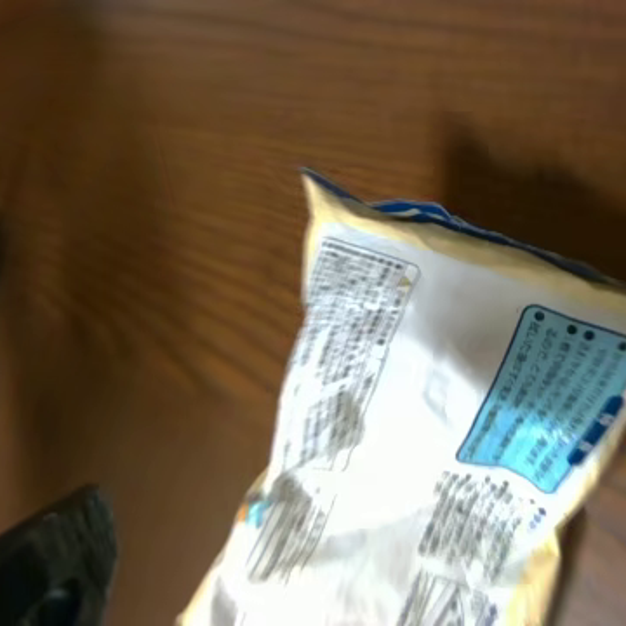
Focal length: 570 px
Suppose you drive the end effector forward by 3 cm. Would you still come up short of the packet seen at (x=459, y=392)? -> yes
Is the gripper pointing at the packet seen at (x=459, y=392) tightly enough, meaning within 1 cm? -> no
